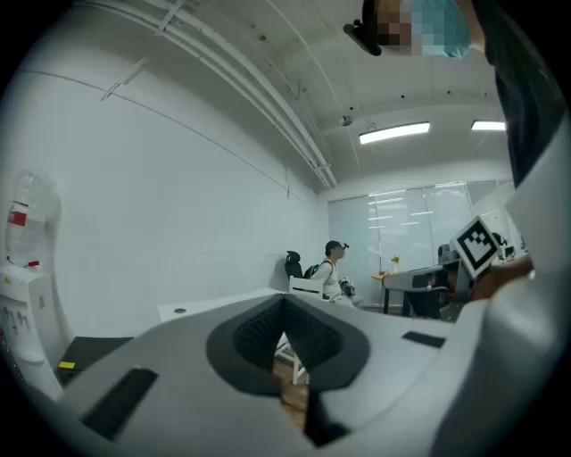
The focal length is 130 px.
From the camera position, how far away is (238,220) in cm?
133.8

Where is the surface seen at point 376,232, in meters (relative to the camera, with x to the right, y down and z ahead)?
(1.924, 0.094, 2.480)

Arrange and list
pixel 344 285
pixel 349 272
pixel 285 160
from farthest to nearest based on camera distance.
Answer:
1. pixel 349 272
2. pixel 285 160
3. pixel 344 285

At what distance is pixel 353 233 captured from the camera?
274.0 cm

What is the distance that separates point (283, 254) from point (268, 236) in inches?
16.23

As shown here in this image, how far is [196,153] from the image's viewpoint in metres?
0.981

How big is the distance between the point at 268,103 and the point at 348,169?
2508 millimetres

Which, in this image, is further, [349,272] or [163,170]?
[349,272]

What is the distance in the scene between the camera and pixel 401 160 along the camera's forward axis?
7.553 feet

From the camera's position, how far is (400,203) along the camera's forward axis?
2.282m

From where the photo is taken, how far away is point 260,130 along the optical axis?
1.745 meters

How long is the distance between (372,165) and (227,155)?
309.6 cm

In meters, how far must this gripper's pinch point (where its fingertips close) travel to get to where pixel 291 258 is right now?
1.687

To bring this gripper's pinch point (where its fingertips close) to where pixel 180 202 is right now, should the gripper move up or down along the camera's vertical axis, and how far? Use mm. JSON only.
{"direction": "up", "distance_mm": 252}

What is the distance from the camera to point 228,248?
1213mm

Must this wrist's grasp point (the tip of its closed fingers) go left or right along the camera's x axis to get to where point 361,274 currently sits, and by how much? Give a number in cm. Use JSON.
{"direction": "right", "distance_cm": 159.5}

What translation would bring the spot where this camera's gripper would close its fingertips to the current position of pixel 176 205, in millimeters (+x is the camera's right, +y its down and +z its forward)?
(-819, -221, 735)

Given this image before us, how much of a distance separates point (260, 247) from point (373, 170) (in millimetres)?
3040

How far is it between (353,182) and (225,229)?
2960mm

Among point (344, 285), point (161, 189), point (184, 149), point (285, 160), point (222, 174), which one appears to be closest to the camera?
point (161, 189)

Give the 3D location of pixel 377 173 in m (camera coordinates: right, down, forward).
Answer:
(2.128, -1.242, 2.587)

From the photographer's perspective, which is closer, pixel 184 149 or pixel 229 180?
pixel 184 149

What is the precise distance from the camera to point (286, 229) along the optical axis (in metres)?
2.072

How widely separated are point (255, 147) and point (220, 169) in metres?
0.709

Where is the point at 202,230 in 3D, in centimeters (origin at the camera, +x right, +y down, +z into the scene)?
(-67.9, 2.3, 101.1)

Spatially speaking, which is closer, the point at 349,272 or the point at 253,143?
the point at 253,143

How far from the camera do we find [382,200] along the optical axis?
249.7 centimetres
